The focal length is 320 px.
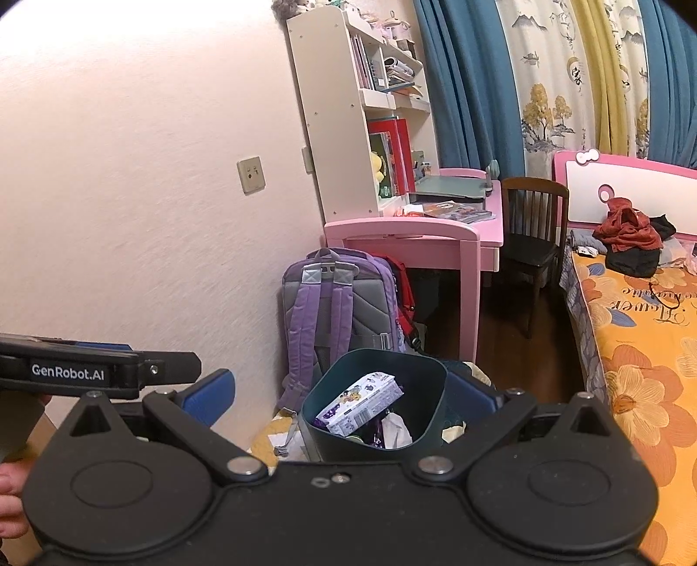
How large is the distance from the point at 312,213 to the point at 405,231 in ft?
0.995

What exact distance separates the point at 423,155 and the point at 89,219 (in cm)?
178.6

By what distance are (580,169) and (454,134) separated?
0.780 meters

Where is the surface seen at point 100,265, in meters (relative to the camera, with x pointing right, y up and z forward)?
(-0.414, 0.053, 0.441)

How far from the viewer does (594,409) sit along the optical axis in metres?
0.067

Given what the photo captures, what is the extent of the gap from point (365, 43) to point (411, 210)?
616mm

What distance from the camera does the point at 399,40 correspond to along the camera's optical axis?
1350 mm

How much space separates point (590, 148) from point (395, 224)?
1487 mm

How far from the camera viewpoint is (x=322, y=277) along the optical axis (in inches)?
30.83

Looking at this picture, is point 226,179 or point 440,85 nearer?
point 226,179

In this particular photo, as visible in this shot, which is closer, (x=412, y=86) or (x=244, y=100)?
(x=244, y=100)

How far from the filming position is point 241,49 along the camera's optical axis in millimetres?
644

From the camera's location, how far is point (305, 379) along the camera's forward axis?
82.4 cm

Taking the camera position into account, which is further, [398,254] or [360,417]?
[398,254]

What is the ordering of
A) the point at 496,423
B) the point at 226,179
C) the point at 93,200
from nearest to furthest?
the point at 496,423 < the point at 93,200 < the point at 226,179

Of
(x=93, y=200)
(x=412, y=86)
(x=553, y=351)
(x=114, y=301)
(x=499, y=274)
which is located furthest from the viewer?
(x=499, y=274)

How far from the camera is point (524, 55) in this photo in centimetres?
120.2

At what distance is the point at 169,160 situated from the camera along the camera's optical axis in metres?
0.543

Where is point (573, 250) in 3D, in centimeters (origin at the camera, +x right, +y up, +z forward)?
(120.9, 24.0, 138.2)

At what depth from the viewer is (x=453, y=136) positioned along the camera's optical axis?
1656 mm

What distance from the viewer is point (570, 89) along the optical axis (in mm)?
1204

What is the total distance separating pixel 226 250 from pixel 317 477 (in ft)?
2.364

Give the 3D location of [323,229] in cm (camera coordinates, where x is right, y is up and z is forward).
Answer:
(-6.6, 22.2, 106.8)
